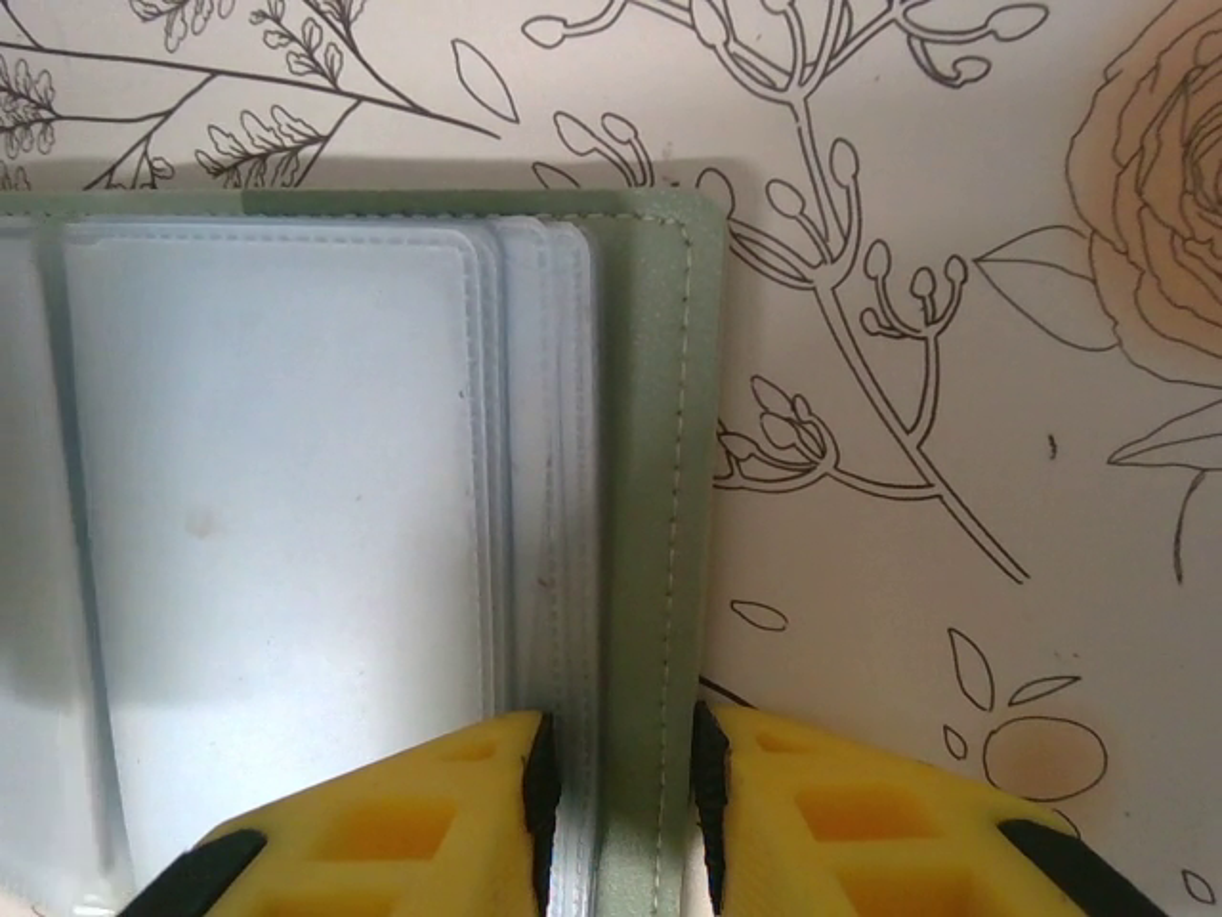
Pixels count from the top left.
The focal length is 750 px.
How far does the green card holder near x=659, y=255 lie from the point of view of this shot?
Around 8.0 centimeters.
